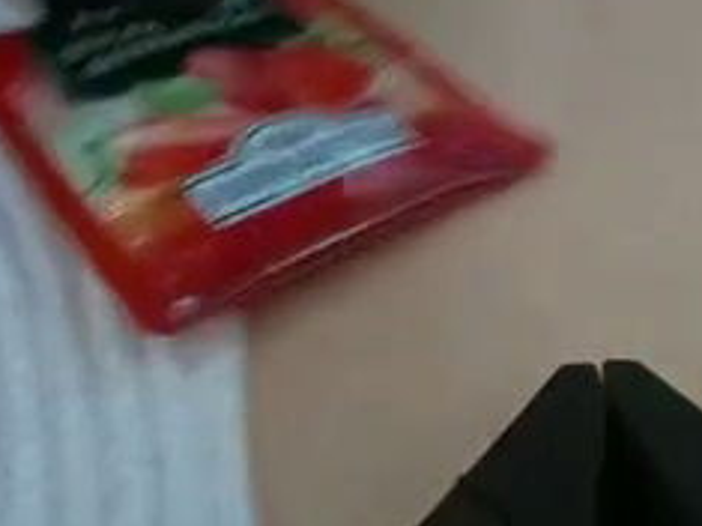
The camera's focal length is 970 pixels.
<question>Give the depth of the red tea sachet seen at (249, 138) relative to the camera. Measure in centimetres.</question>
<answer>About 14.8 cm.</answer>
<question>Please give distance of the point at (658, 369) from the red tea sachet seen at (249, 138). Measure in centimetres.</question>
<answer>~6.9 cm</answer>
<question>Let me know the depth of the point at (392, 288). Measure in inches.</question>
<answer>Maybe 5.3 in.</answer>
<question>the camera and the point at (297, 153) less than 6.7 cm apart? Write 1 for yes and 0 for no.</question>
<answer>0</answer>
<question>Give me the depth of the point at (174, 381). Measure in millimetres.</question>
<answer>130 mm, roughly.</answer>
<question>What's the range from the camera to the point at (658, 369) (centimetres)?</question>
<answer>Somewhere near 11.9 cm.</answer>
